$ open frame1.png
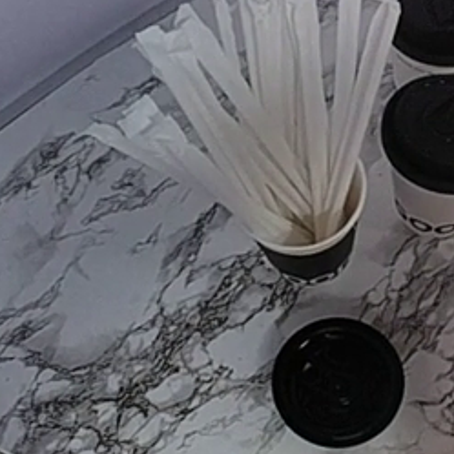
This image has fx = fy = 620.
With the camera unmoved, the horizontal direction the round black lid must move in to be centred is left.
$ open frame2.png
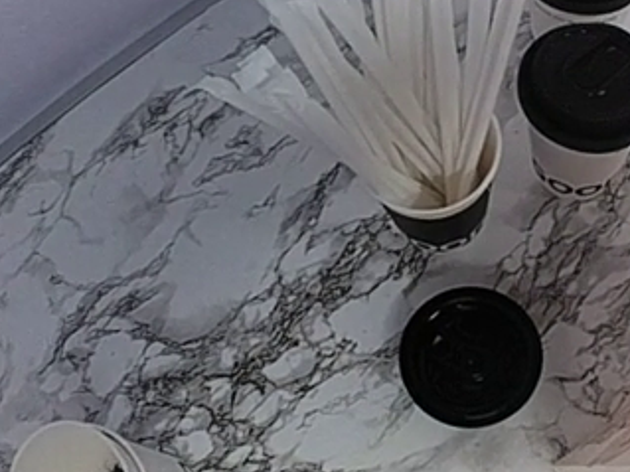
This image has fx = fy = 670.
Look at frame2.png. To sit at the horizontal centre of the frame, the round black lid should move left.
